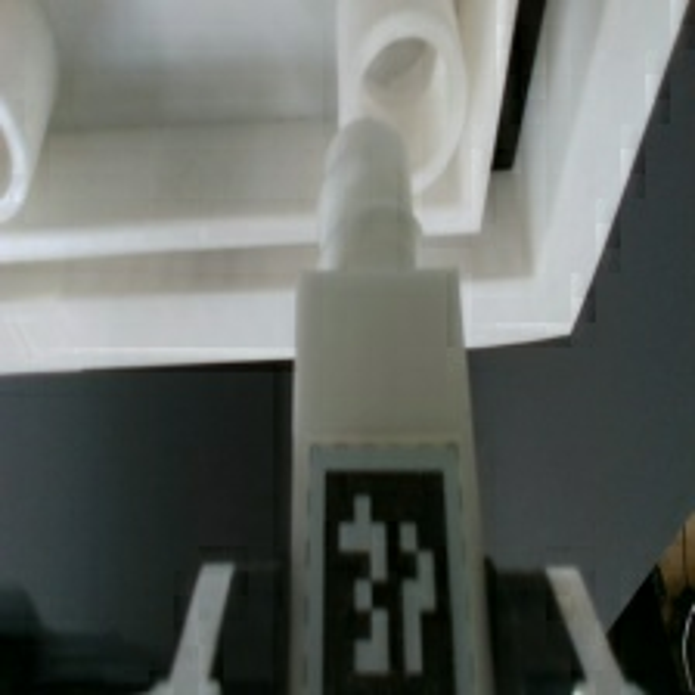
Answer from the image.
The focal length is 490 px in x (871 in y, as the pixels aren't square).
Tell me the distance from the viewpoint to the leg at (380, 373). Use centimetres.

Around 8.3 centimetres

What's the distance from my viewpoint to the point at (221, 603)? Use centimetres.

Around 7.7 centimetres

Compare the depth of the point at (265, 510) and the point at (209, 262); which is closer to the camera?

The point at (209, 262)

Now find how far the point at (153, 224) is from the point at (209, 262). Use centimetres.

Around 2.0 centimetres

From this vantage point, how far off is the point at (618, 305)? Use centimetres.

Around 21.3 centimetres

